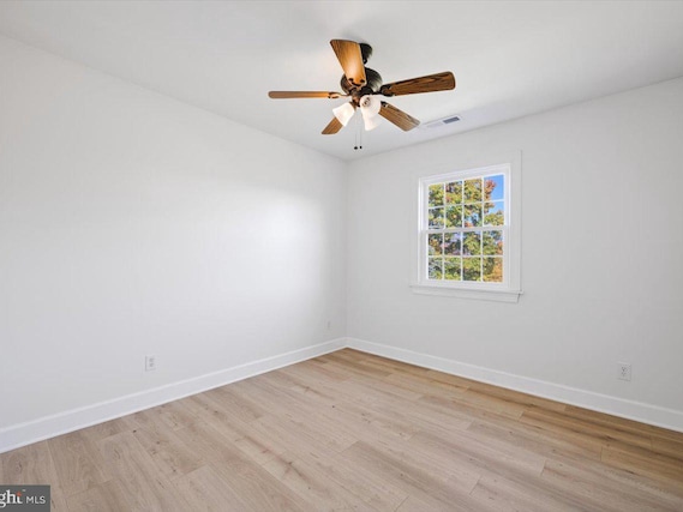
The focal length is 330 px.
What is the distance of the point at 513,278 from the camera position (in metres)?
3.10

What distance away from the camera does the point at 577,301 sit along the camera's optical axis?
108 inches

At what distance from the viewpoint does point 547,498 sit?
5.51 feet

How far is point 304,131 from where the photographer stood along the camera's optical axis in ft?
11.7

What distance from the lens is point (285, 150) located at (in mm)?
3832

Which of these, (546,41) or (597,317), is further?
(597,317)

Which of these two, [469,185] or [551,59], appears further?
[469,185]

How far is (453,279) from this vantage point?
361 centimetres

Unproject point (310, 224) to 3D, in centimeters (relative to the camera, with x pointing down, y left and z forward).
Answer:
(-39, 38, 412)

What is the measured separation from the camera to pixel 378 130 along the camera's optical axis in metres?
3.45

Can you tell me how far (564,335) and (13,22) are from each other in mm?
4491

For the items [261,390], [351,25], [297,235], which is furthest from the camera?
[297,235]

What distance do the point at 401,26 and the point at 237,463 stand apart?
2.80 metres

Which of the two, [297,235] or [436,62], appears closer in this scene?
[436,62]

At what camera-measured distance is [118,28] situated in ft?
6.71

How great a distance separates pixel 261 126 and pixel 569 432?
12.4 feet

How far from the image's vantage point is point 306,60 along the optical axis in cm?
229

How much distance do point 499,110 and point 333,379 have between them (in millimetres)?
3026

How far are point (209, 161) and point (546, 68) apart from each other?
2.89 meters

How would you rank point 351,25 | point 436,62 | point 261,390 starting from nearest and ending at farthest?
point 351,25, point 436,62, point 261,390

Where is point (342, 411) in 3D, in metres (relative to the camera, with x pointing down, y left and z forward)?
(1.26, -0.01, 2.66)

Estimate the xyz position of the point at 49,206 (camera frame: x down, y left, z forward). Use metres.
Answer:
(-0.34, 1.99, 2.31)

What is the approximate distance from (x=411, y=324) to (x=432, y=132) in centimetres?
217
